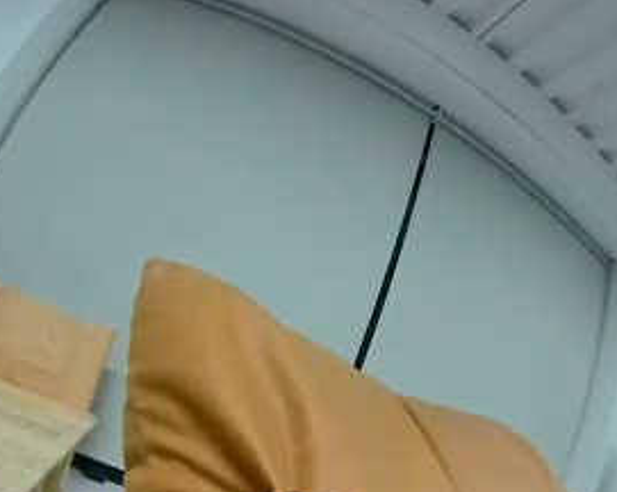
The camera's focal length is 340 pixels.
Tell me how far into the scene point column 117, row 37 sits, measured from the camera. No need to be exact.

Point column 117, row 37 is at a depth of 5 feet.

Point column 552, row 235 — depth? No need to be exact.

The image puts point column 552, row 235 at a depth of 7 feet.

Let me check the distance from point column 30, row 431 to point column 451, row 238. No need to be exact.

The Euclidean distance from point column 30, row 431 to point column 451, row 238 measures 6 feet.

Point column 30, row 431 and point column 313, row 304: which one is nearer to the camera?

Of point column 30, row 431 and point column 313, row 304, the camera is closer to point column 30, row 431.

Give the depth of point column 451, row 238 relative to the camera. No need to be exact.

Point column 451, row 238 is at a depth of 6 feet.

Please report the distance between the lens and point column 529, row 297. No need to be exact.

In this image, the depth of point column 529, row 297 is roughly 6 feet.

